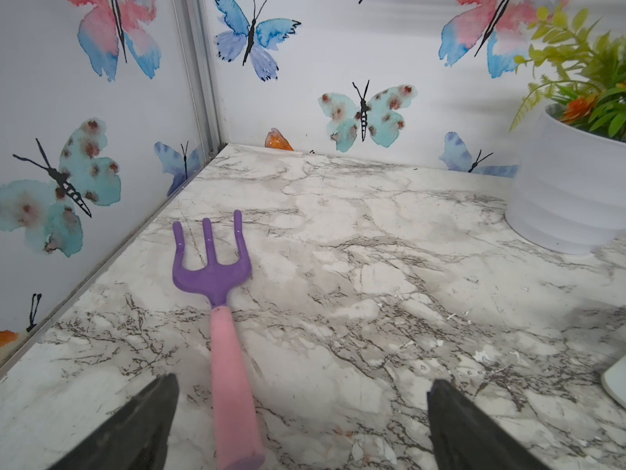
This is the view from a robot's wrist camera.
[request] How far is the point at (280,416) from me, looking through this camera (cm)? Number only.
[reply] 17.0
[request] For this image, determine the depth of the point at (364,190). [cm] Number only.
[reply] 38.2
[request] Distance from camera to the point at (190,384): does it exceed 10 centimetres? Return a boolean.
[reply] True
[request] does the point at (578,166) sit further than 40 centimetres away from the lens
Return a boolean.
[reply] False
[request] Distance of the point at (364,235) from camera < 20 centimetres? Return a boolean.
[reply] False
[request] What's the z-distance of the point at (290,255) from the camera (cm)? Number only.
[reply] 27.7
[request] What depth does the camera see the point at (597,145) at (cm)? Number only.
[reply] 23.7
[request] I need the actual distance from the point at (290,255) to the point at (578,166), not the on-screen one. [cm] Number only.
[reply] 27.4
